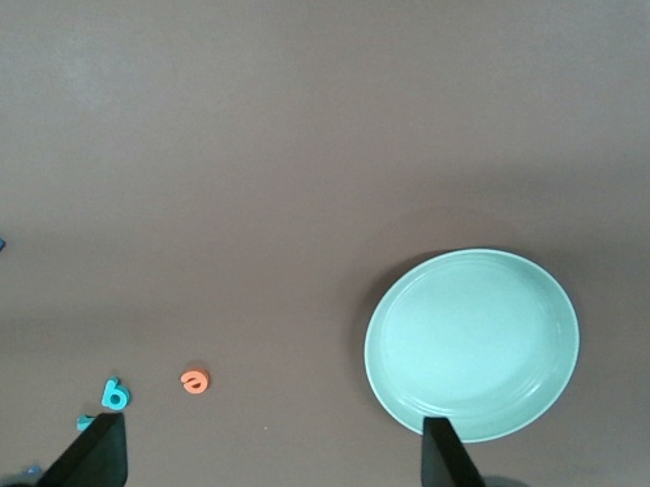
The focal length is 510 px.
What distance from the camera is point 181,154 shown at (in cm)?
44.7

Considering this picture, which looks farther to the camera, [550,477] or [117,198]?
[550,477]

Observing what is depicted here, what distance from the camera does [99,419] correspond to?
0.14 meters

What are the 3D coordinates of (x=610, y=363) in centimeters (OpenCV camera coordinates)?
(28.2, 11.9, 50.2)

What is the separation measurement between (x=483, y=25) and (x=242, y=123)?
0.717ft

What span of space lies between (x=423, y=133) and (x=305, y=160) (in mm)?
107

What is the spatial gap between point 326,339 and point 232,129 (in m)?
0.22

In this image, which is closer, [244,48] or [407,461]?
[244,48]

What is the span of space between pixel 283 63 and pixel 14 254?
0.31 metres

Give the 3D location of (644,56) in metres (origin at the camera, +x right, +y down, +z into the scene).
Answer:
(0.268, -0.157, 0.428)

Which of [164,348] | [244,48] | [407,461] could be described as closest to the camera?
[244,48]

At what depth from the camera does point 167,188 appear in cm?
45.5

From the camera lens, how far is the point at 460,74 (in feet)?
1.41

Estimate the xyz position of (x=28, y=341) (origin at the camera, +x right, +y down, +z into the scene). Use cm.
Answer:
(-29.9, 9.9, 49.5)

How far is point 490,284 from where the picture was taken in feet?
1.56

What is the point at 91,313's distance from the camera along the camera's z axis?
48.7 centimetres

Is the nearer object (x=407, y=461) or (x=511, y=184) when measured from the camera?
(x=511, y=184)

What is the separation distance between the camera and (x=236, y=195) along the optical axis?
0.46 meters

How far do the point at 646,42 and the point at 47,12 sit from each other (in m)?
0.50

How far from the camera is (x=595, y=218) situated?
464 millimetres

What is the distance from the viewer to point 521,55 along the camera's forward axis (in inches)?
16.81

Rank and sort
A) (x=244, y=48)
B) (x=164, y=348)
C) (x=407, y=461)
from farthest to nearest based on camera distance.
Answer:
(x=407, y=461) > (x=164, y=348) > (x=244, y=48)

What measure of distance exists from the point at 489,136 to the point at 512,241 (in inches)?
3.94
